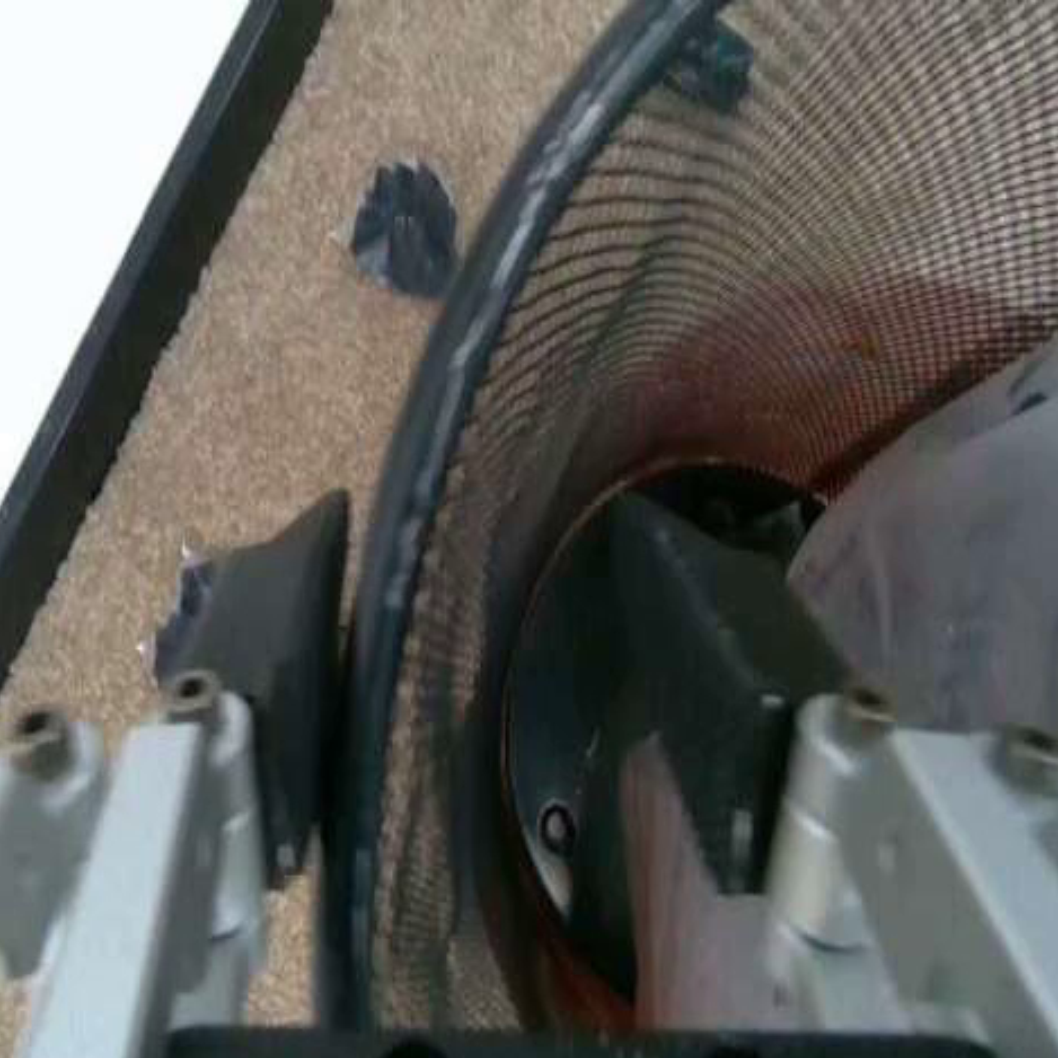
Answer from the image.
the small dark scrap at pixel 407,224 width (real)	5.1cm.
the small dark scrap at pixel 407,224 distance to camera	37.2cm.
